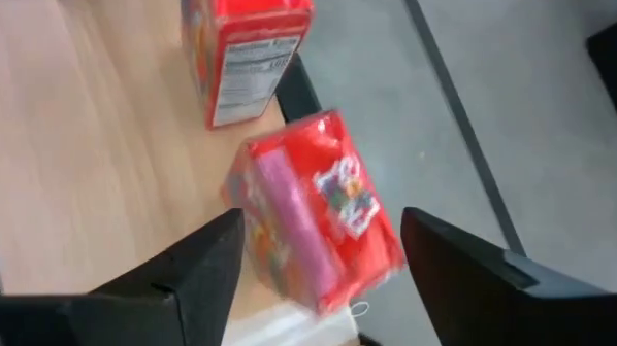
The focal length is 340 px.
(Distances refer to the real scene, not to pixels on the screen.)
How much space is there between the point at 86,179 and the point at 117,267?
6.2 centimetres

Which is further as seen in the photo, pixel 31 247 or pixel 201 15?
pixel 31 247

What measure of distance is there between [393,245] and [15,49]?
274 millimetres

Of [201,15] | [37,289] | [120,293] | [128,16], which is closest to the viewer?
[120,293]

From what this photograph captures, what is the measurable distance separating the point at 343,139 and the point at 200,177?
13.2 centimetres

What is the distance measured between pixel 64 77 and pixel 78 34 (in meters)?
0.035

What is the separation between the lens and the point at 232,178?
191 mm

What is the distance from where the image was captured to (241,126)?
0.258 m

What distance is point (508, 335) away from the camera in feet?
0.206

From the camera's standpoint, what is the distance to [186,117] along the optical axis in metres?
0.248

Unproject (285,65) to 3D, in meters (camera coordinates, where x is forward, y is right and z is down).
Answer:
(0.180, -0.012, -0.057)

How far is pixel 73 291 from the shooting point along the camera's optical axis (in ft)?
0.675

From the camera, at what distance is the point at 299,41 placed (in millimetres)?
164

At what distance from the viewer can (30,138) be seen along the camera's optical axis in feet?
0.710

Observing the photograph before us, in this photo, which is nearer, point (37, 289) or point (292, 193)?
point (292, 193)

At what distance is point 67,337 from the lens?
36 millimetres

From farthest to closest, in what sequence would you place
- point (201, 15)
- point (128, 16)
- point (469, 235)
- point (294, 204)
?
point (128, 16) > point (201, 15) > point (294, 204) > point (469, 235)

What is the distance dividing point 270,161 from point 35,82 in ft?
0.653

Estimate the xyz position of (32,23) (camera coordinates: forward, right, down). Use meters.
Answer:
(0.231, -0.193, -0.105)

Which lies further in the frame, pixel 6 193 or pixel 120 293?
pixel 6 193

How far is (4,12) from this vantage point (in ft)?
0.748

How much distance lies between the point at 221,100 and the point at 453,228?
146mm

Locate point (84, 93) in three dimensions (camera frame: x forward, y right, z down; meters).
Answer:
(0.232, -0.157, -0.056)
